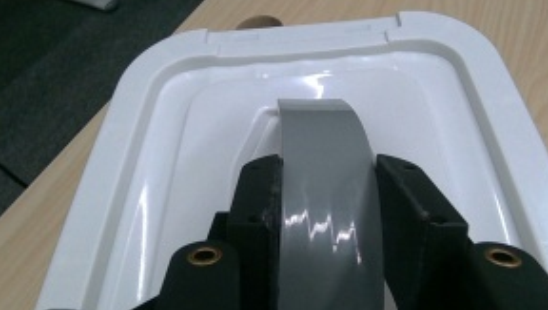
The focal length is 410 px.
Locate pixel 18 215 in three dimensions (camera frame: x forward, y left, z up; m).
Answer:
(0.319, 0.194, -0.046)

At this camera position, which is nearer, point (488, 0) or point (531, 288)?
point (531, 288)

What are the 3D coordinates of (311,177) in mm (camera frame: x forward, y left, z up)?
(97, -9, -5)

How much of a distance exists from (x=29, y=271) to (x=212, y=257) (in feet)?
0.905

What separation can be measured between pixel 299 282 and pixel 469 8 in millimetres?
398

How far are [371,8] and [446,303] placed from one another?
386 millimetres

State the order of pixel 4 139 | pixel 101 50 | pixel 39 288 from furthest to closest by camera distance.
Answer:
pixel 101 50 → pixel 4 139 → pixel 39 288

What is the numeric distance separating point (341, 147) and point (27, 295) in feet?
0.874

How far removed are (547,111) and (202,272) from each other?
0.335 m

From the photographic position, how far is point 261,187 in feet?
0.289

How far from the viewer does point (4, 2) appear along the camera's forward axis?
1874 mm

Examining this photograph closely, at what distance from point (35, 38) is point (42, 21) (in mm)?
111

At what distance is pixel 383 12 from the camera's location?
40.7 centimetres

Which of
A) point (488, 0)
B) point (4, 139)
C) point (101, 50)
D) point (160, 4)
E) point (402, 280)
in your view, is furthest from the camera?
point (160, 4)

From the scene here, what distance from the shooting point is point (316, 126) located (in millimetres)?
120

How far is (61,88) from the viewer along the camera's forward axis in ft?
4.838

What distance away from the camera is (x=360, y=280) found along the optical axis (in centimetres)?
8.6

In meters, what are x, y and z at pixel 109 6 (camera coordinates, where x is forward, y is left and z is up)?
(1.706, 0.664, 0.601)

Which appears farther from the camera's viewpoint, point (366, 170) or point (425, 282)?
point (366, 170)

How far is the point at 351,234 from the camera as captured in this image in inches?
3.51

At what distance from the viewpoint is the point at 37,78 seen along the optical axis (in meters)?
1.523

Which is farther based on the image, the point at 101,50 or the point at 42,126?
the point at 101,50

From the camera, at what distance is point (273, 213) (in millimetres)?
80
